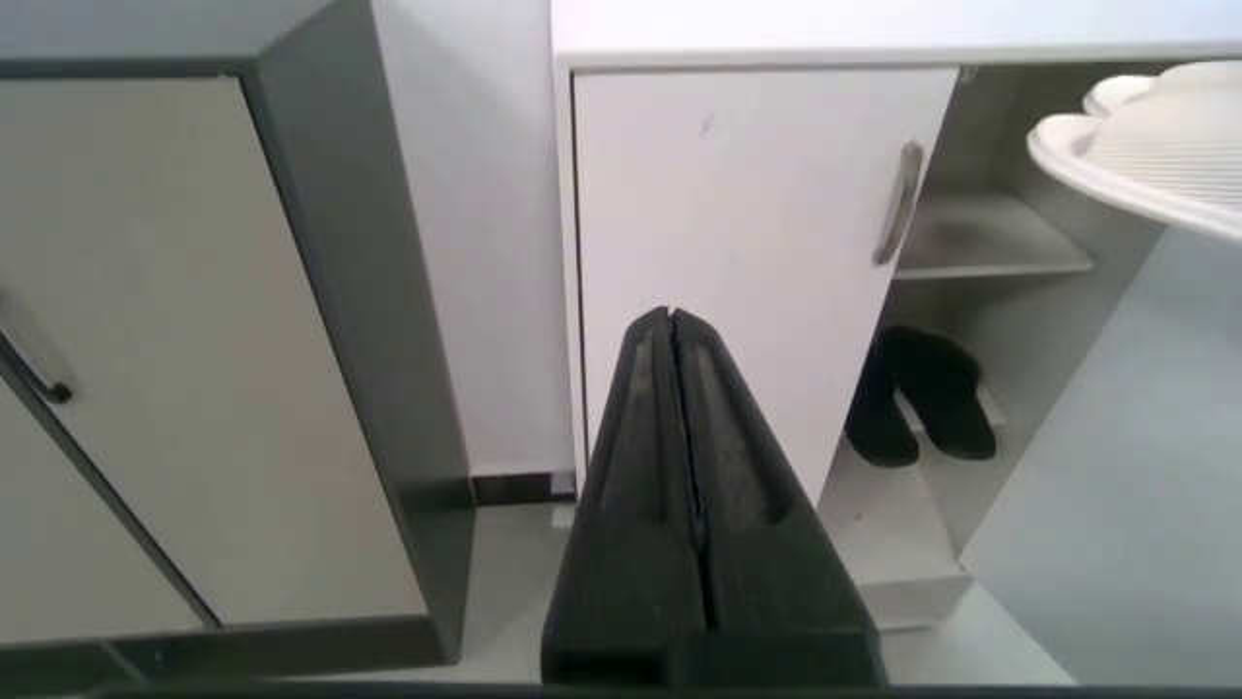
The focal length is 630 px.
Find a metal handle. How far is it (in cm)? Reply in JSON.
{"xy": [913, 152], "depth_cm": 42.0}
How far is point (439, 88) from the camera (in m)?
0.62
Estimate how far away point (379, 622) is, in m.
0.73
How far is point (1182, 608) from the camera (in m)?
0.56
